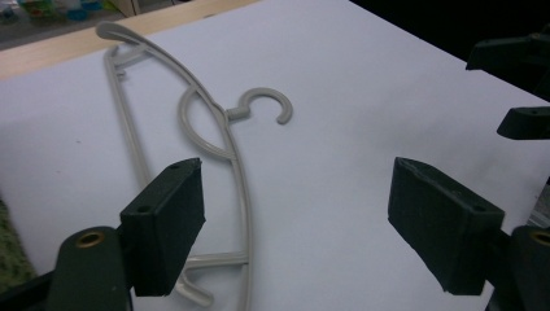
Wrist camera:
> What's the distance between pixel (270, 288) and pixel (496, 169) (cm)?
30.3 centimeters
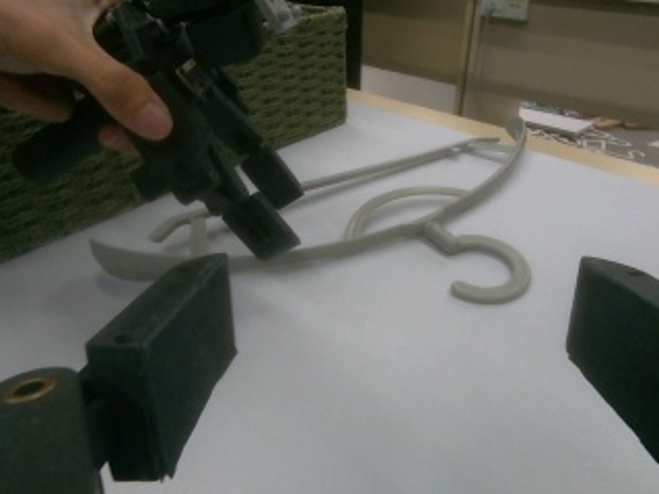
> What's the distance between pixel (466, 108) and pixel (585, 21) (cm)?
49.5 centimeters
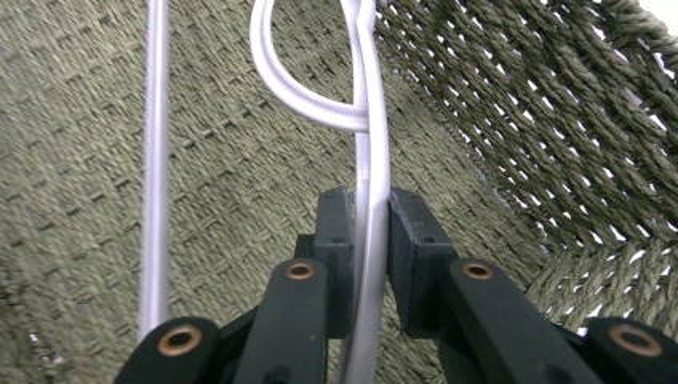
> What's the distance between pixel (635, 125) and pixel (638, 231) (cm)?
5.5 centimeters
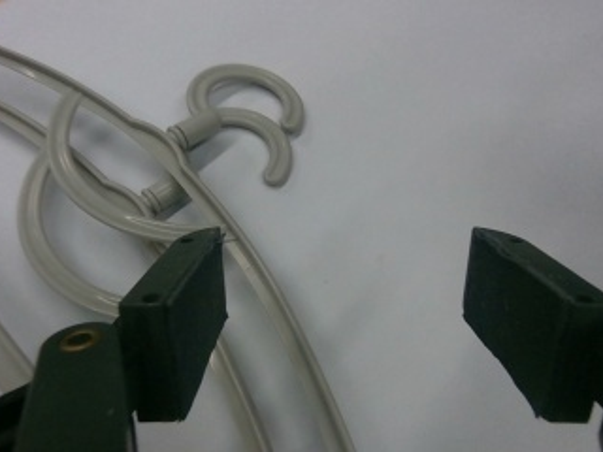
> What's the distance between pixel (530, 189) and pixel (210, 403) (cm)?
19.6 centimeters
